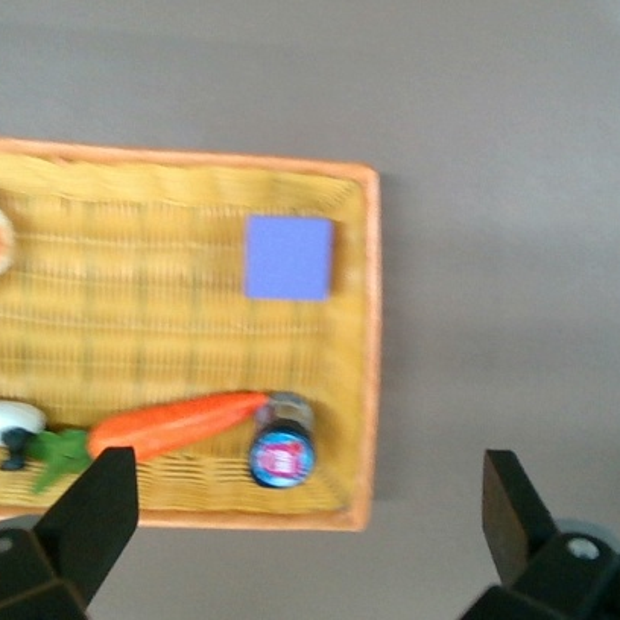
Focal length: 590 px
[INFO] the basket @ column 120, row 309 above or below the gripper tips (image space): Above
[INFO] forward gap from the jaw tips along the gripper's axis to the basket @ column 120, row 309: 12.7 in
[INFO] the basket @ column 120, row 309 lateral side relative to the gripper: Left
